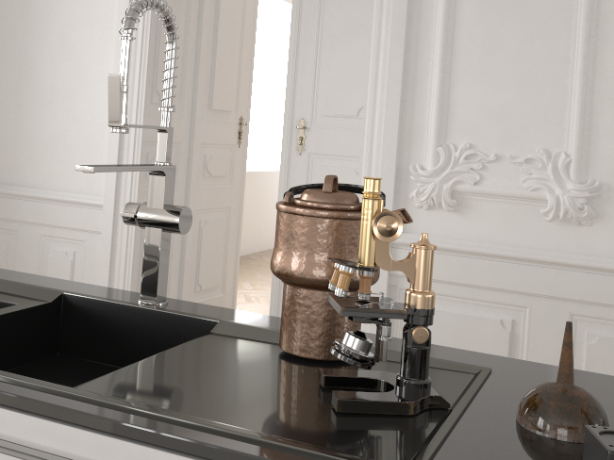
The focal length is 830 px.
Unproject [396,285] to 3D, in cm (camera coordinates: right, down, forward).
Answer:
(40, 24, 388)

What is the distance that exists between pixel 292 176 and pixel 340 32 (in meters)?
0.84

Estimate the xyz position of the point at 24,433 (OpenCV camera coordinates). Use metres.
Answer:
(-0.34, 0.24, 1.03)

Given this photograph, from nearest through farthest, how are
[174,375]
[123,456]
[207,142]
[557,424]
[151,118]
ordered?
1. [123,456]
2. [557,424]
3. [174,375]
4. [151,118]
5. [207,142]

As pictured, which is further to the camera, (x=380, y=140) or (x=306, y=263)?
(x=380, y=140)

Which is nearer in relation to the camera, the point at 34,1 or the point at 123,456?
the point at 123,456

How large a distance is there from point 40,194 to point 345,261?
12.2 ft

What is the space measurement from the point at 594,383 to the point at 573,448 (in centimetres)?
32

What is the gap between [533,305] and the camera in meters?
3.68

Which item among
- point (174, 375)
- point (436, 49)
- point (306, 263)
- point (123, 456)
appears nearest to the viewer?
point (123, 456)

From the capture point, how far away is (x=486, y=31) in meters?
3.65

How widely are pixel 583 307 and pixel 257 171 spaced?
16.7ft

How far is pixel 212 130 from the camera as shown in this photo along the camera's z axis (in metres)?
5.04

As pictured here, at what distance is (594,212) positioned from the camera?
11.6 ft

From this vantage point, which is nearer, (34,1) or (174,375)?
(174,375)

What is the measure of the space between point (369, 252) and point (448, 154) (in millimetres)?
2708

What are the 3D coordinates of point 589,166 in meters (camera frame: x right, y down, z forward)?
(1.18, -0.27, 3.55)

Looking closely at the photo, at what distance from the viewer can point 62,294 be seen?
1611mm

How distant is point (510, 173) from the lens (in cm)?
367

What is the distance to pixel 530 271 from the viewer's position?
3652 millimetres

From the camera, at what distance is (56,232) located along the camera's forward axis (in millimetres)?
4549

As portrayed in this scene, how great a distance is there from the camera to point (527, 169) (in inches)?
143

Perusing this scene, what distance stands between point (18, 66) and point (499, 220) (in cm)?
277
